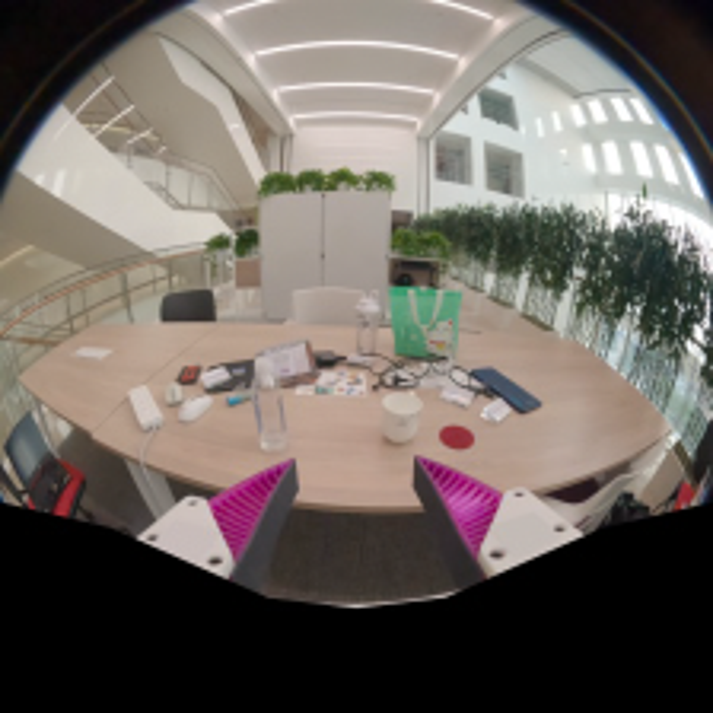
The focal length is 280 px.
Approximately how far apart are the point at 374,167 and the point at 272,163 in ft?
10.35

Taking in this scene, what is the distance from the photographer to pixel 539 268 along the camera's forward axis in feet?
8.97

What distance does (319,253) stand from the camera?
3139 millimetres

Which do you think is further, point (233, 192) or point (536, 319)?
point (233, 192)

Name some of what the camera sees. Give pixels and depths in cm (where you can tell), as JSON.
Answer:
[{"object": "wooden table", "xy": [351, 447], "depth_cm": 60.7}, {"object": "green translucent container", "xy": [424, 323], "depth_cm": 100.3}, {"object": "dark phone", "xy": [504, 393], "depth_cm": 80.5}, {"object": "white cup", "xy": [402, 412], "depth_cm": 58.7}, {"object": "clear glass", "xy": [272, 415]}, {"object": "laptop", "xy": [281, 364], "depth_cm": 93.4}]

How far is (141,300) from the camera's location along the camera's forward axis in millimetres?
3197

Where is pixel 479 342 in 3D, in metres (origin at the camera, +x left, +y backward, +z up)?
(-0.588, -1.268, 0.062)

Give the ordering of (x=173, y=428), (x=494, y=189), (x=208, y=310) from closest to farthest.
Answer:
(x=173, y=428) < (x=208, y=310) < (x=494, y=189)

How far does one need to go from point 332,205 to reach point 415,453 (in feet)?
10.08

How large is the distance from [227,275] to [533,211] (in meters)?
4.19

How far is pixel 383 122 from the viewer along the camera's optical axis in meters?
6.30

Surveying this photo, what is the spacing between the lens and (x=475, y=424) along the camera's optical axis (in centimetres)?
68.1

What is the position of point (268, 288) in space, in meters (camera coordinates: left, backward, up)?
(1.113, -3.279, 0.833)

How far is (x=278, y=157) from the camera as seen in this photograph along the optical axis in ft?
21.97

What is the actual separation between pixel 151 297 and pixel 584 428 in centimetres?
500.0

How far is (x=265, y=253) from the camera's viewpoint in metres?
3.09

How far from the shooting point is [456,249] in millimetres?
4756

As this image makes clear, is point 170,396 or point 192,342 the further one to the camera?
point 192,342
